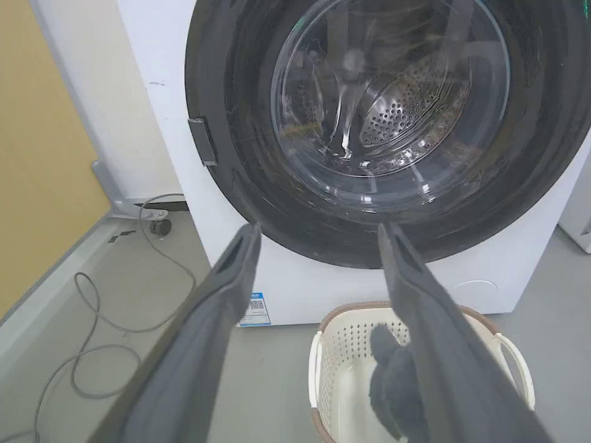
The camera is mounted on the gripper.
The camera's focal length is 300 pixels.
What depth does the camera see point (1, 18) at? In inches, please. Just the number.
28

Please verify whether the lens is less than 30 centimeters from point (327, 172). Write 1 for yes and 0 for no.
0

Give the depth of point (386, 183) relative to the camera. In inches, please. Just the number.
19

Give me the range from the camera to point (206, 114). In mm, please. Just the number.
378

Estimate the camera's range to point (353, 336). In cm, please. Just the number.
57

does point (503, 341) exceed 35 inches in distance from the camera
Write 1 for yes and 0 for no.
0

